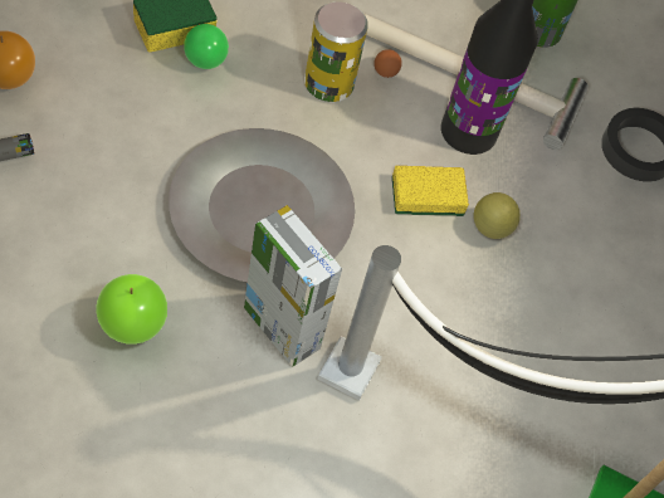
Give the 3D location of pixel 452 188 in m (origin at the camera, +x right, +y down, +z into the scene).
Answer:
(0.148, -0.075, 1.421)

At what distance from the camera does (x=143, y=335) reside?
1.245m

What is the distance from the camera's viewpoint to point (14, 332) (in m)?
1.273

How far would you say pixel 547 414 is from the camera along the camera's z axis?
51.39 inches

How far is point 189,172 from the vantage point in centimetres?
139.7

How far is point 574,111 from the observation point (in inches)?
59.66

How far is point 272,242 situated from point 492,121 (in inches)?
15.80

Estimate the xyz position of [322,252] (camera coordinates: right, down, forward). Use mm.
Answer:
(-10, 3, 1164)

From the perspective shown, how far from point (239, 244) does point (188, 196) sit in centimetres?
8.6

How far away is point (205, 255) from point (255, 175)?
0.138 m

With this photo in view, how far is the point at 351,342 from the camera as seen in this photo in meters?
1.220

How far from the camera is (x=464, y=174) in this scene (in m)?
1.437

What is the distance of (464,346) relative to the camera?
3.744 ft

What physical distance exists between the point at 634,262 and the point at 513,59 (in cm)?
30.6

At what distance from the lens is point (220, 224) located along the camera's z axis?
54.17 inches

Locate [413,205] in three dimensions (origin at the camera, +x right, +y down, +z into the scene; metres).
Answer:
(0.099, -0.053, 1.406)

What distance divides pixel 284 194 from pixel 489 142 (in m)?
0.276
